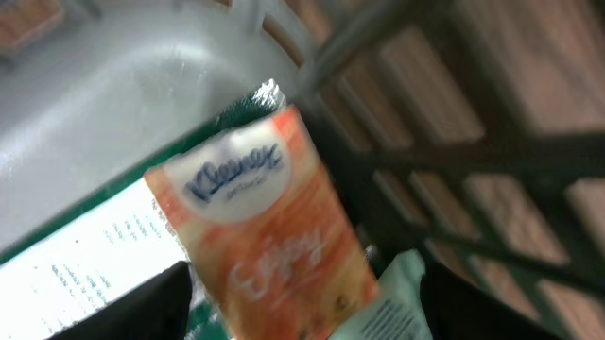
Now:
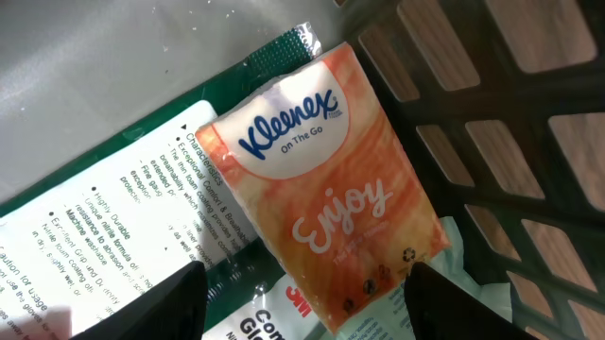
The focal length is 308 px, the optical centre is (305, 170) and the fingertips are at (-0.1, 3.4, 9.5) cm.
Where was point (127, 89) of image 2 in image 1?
[108, 147]
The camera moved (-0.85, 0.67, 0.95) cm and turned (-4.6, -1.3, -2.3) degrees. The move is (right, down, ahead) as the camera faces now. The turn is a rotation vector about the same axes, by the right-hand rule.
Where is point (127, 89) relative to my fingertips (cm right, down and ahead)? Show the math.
Match in image 1: (108, 147)
Lens distortion: small
Corrected for the turn = (108, 147) rotated by (4.6, 1.3, 2.3) degrees = (117, 115)
Parallax in y = 115 - 89 = 26 px
Pixels from centre = 115 - 170 = -55 px
Depth = (focal length × move down - pixels from centre × move ahead) / parallax = (308 × 0.67 - (-55) × 0.95) / 26 = (206.36 - (-52.25)) / 26 = 258.61 / 26 = 9.9 cm
Right of the camera = (x - centre x) × depth / focal length = (127 - 305) × 9.9 / 308 = -5.7 cm
Down from the camera = (y - centre y) × depth / focal length = (89 - 170) × 9.9 / 308 = -2.6 cm
From the fingertips = (right, down, depth) - fingertips = (-5.7, -2.6, 9.9) - (-0.1, 3.4, 9.5) = (-5.6, -6.0, 0.4) cm
Is that point where the fingertips would close? no
